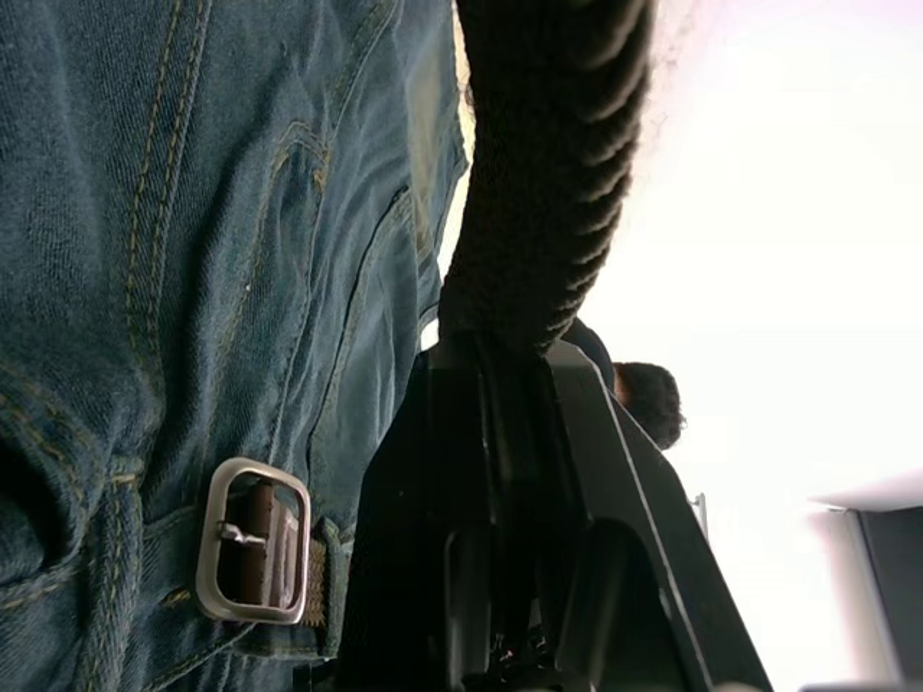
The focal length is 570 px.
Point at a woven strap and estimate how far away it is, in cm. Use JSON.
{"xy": [548, 189], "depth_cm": 6.3}
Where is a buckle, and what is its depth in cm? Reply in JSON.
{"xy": [255, 541], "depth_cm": 15.0}
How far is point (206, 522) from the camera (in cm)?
13.6
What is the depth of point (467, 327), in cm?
8.2
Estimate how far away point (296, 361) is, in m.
0.186
